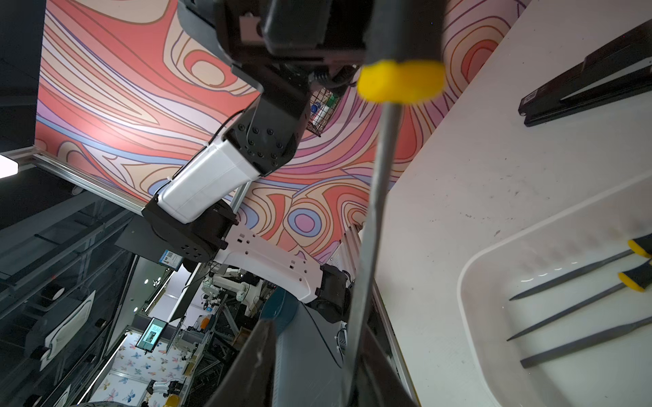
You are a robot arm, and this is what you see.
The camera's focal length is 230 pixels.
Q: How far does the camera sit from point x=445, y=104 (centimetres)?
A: 63.1 centimetres
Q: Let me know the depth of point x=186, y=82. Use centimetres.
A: 59.4 centimetres
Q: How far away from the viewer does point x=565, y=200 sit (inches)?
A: 11.2 inches
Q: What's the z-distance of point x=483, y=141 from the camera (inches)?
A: 17.6 inches
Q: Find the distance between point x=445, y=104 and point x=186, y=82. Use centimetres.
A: 69.7 centimetres
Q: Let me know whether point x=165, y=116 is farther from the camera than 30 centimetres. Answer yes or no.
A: yes
